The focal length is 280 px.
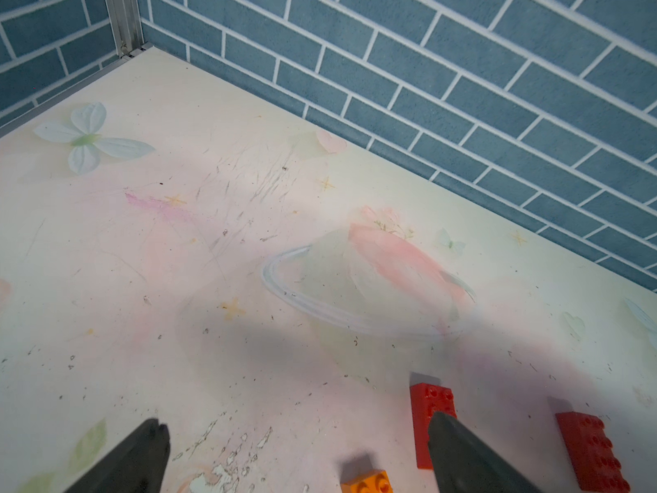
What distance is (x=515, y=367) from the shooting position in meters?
0.335

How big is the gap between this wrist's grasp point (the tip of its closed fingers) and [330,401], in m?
0.162

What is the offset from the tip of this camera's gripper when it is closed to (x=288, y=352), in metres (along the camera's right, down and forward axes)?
(-0.027, 0.035, 0.154)

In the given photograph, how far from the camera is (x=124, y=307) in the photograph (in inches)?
8.43

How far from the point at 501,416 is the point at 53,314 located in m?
0.418

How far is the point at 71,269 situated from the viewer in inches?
8.41

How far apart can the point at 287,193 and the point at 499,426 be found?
0.327 m

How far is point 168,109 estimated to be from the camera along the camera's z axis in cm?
36.1

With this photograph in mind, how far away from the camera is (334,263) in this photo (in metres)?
0.320

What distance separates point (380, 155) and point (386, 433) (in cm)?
40.2

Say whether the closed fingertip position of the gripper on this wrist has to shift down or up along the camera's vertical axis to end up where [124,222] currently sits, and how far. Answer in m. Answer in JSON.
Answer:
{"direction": "up", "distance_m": 0.078}

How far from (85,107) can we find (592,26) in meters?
0.580

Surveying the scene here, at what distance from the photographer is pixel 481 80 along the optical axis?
0.402 meters

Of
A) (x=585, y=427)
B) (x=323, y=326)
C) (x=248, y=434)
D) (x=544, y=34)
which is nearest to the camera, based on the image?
(x=248, y=434)

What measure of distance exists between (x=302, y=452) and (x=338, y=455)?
0.031 meters

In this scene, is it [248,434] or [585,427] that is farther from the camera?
[585,427]

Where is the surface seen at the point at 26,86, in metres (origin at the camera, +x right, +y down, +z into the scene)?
(-0.392, -0.195, 0.327)

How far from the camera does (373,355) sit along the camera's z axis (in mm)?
275

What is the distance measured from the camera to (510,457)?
0.892 feet

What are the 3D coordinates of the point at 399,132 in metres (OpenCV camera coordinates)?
(0.110, -0.169, 0.472)

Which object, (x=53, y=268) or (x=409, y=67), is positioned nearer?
(x=53, y=268)

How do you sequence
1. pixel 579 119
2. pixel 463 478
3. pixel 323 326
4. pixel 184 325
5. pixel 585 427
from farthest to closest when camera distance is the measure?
pixel 579 119
pixel 585 427
pixel 323 326
pixel 184 325
pixel 463 478

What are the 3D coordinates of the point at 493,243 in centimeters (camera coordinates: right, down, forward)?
(24.4, -0.2, 44.9)

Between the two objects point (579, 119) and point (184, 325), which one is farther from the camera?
point (579, 119)

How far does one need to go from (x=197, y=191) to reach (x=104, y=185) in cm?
9.1

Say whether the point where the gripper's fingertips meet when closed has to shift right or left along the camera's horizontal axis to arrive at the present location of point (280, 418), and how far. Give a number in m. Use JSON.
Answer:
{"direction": "left", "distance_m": 0.029}

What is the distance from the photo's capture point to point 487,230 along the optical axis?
46.1 cm
